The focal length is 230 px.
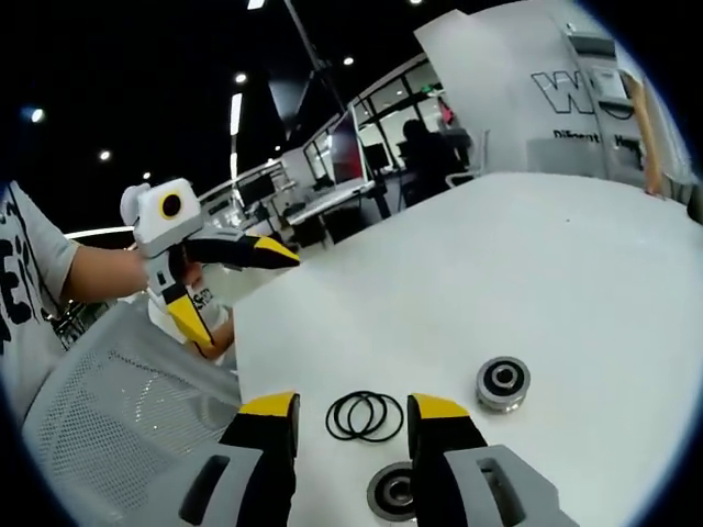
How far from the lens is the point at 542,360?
13.9 cm

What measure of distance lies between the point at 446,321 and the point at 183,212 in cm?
29.4

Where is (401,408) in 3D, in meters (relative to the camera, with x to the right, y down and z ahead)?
(0.038, 0.102, 0.161)

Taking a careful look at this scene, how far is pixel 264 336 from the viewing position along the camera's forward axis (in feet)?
1.089

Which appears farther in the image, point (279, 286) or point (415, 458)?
point (279, 286)

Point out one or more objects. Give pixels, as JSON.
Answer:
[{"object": "rings", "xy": [366, 415]}]

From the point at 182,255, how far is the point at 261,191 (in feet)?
11.174

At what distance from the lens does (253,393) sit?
0.227 meters

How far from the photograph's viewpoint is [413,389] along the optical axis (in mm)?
175

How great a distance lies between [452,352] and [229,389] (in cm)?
26.4

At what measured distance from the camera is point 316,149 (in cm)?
469.8

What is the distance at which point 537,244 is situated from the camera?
0.281 m

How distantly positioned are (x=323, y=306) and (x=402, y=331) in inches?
5.72

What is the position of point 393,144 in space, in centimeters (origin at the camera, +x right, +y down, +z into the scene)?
(71.3, -241.8, 361.1)

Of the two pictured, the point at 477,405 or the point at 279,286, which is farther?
the point at 279,286

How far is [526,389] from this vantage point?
0.115 m

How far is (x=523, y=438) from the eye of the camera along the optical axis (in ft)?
0.318
